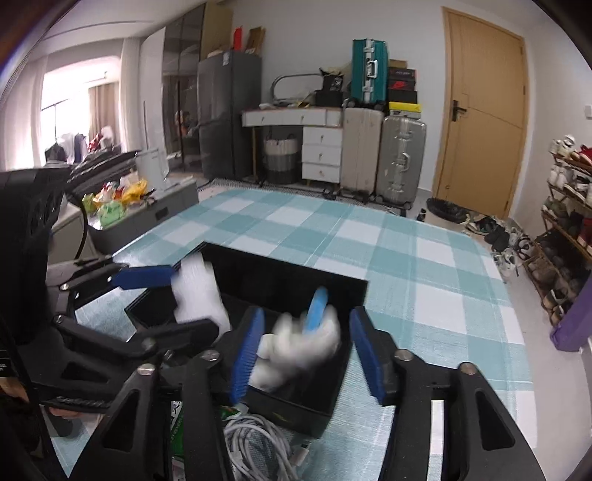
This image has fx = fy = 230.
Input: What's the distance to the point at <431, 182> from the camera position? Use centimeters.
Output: Looks like 192.8 cm.
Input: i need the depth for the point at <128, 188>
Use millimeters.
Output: 726 mm or so.
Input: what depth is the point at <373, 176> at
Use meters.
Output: It's 1.707 m away.
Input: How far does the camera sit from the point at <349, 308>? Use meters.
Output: 0.199 m, roughly.
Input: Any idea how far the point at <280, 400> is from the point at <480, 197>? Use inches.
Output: It comes to 98.9 in.
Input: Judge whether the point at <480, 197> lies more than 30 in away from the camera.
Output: Yes
